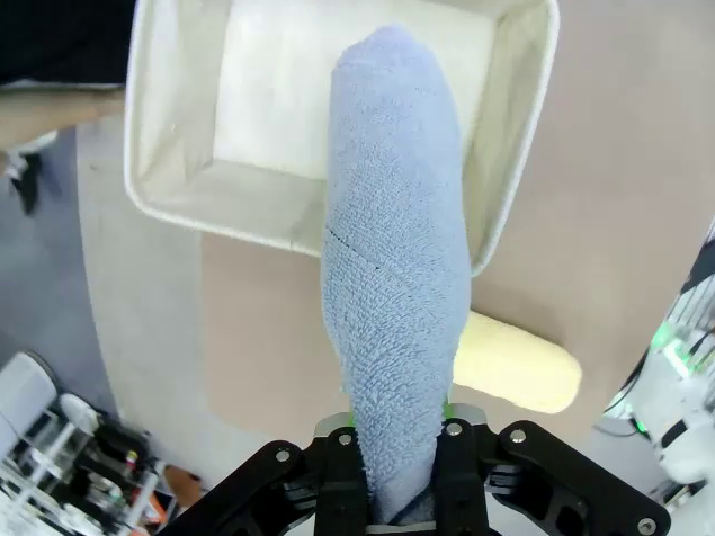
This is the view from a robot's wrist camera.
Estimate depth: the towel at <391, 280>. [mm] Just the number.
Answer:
131
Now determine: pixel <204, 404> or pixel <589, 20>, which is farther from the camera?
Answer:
pixel <204, 404>
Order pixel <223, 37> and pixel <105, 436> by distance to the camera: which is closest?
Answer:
pixel <223, 37>
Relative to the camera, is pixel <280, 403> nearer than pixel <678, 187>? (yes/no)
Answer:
No
